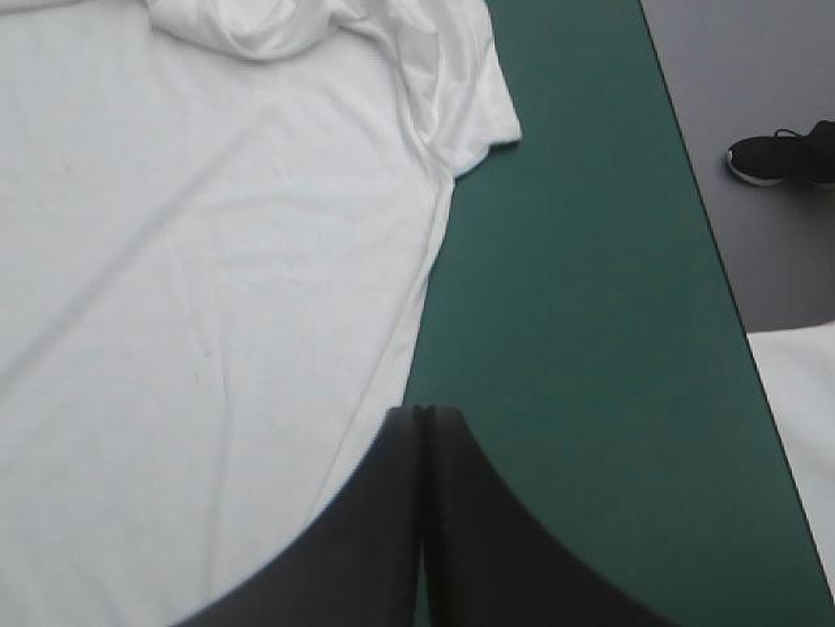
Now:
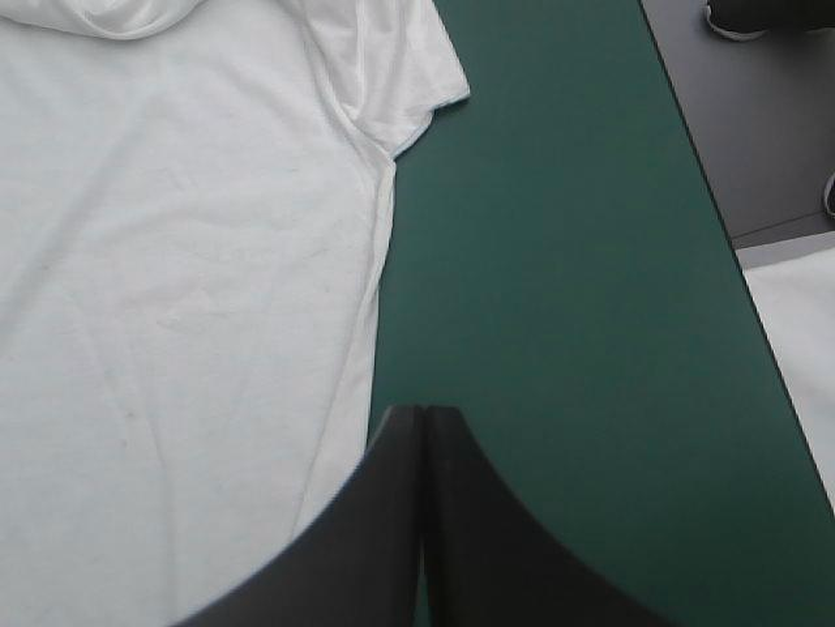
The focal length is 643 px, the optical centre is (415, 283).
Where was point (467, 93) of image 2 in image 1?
[519, 137]
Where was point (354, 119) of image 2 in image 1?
[426, 143]
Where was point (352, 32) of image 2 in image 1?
[434, 77]
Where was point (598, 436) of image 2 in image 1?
[607, 431]
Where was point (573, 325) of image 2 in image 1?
[593, 334]
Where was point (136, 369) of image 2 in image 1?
[217, 314]
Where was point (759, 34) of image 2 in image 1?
[777, 182]
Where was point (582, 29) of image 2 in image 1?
[622, 104]
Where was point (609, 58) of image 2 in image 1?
[643, 128]
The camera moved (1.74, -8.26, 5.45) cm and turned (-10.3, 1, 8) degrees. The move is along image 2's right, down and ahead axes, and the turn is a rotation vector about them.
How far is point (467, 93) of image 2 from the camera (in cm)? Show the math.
Match in image 1: (519, 137)
Lens distortion: small
Without the rotation = (519, 137) rotated by (10.3, -1, -8) degrees = (483, -4)
Disparity in y = -4 - 93 = -97 px
Pixels from centre = -4 - 283 = -287 px
Depth = (focal length * move down - pixels from centre * move ahead) / disparity = (643 * (-8.26) - (-287) * 5.45) / (-97) = (-5311.18 - (-1564.15)) / (-97) = -3747.03 / (-97) = 38.6 cm
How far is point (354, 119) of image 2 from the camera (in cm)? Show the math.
Match in image 1: (426, 143)
Lens distortion: small
Without the rotation = (426, 143) rotated by (10.3, -1, -8) degrees = (386, 17)
Disparity in y = 17 - 119 = -102 px
Pixels from centre = 17 - 283 = -266 px
Depth = (focal length * move down - pixels from centre * move ahead) / disparity = (643 * (-8.26) - (-266) * 5.45) / (-102) = (-5311.18 - (-1449.7)) / (-102) = -3861.48 / (-102) = 37.9 cm
